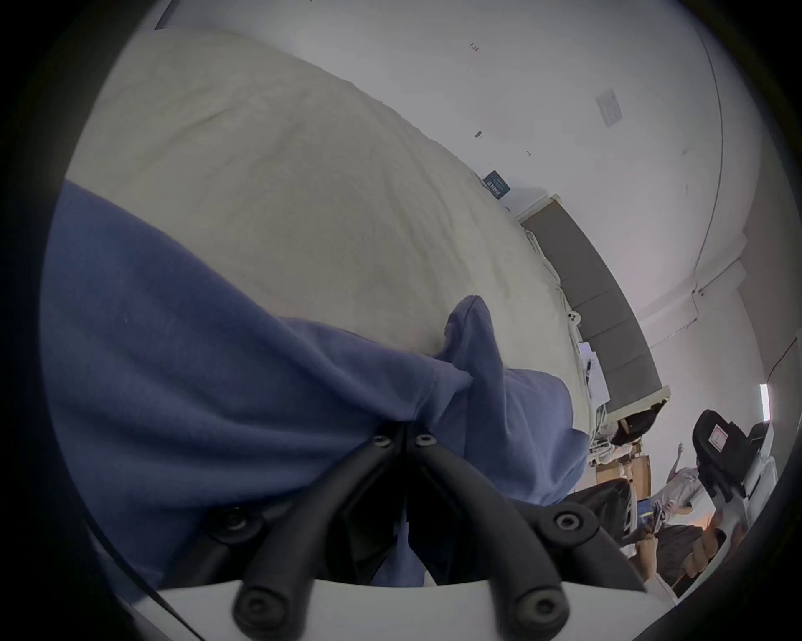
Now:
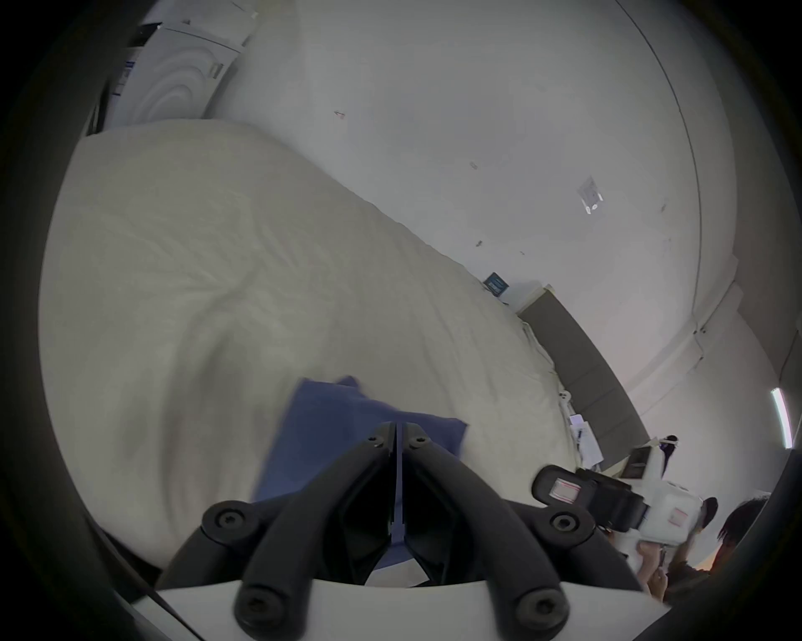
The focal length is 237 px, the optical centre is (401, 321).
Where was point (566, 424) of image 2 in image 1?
[575, 351]
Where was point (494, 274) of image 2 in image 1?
[494, 173]
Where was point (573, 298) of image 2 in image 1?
[580, 217]
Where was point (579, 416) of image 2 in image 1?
[587, 344]
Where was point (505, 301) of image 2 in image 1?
[507, 206]
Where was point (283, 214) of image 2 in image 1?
[200, 57]
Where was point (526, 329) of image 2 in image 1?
[531, 240]
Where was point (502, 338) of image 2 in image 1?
[506, 233]
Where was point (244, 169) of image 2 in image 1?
out of view
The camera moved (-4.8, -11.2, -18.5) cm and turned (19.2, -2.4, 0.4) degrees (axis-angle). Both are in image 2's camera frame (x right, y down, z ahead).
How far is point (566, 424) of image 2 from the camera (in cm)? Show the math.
Match in image 1: (575, 351)
Lens distortion: too large to triangulate
Estimated depth ≈ 78.6 cm
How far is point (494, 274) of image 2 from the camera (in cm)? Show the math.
Match in image 1: (494, 173)
Lens distortion: too large to triangulate
Estimated depth ≈ 139.2 cm
